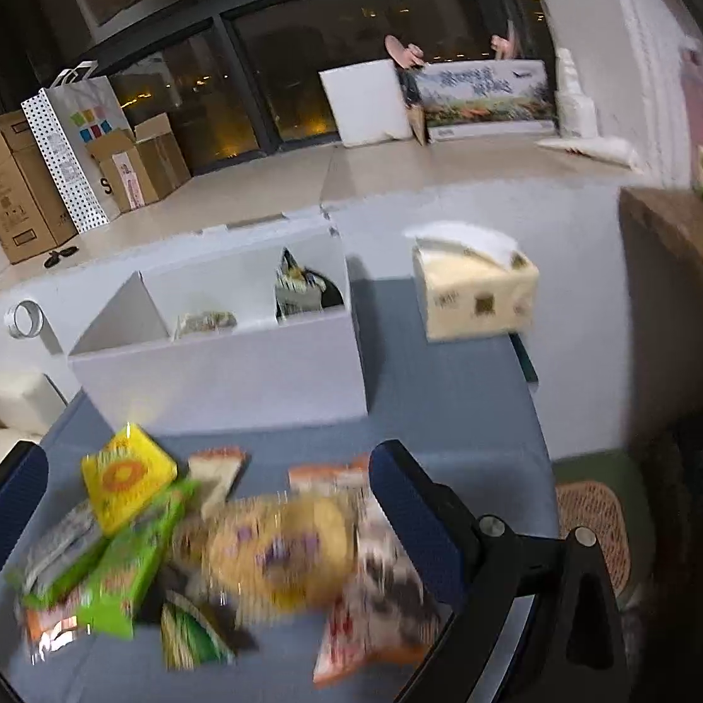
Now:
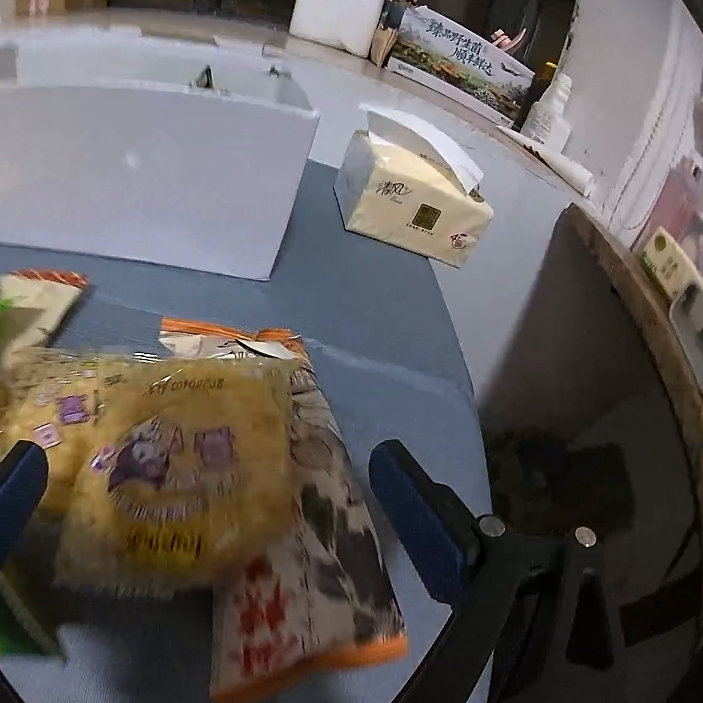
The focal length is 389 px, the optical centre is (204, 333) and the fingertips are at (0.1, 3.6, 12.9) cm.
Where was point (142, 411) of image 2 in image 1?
[277, 527]
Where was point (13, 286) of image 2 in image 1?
[198, 468]
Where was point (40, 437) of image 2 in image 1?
[227, 551]
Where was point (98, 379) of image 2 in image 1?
[256, 514]
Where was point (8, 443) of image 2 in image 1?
[209, 558]
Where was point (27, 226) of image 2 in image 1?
[197, 422]
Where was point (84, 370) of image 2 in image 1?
[248, 510]
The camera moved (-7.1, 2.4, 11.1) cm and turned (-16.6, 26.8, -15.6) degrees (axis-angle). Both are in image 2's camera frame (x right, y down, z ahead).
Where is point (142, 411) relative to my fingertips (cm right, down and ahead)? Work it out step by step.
Same point in image 1: (277, 527)
Lens distortion: too large to triangulate
Depth by eye ≈ 13.8 cm
Right of the camera = (x - centre x) · depth / focal length = (142 - 204) · 13.8 / 389 = -2.2 cm
Down from the camera = (y - centre y) · depth / focal length = (411 - 333) · 13.8 / 389 = 2.8 cm
From the fingertips = (right, down, depth) - fingertips = (-2.2, 2.8, 13.8) - (0.1, 3.6, 12.9) = (-2.3, -0.8, 0.9) cm
Between the fingers? maybe
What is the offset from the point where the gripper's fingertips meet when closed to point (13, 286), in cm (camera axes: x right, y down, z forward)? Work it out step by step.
Same point in image 1: (198, 468)
Lens distortion: too large to triangulate
Depth by eye ≈ 20.3 cm
Right of the camera ≈ -11.0 cm
Down from the camera ≈ -2.7 cm
From the fingertips = (right, down, depth) - fingertips = (-11.0, -2.7, 20.3) - (0.1, 3.6, 12.9) = (-11.1, -6.3, 7.4) cm
Between the fingers? no
